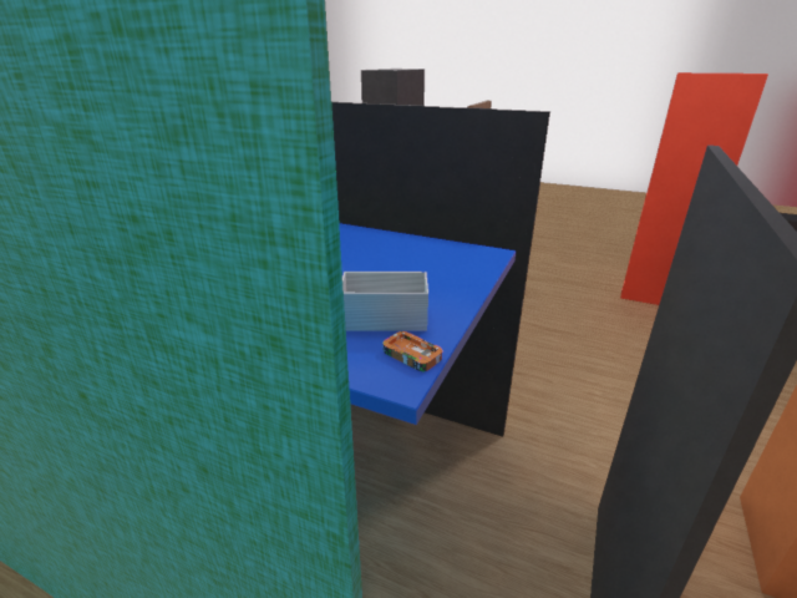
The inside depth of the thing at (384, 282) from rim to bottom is 0.073 metres.
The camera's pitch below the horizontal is 28°.
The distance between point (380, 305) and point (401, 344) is 0.080 metres.
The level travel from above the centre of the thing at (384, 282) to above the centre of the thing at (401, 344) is 0.128 metres.
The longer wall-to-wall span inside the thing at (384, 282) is 0.150 metres.
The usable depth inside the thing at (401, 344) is 0.008 metres.
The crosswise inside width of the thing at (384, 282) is 0.084 metres.
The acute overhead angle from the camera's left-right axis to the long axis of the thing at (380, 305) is 0°.
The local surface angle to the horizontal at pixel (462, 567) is 0°.
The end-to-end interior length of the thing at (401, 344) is 0.077 metres.
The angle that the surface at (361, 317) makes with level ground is 90°.
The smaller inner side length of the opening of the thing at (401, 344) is 0.039 metres.
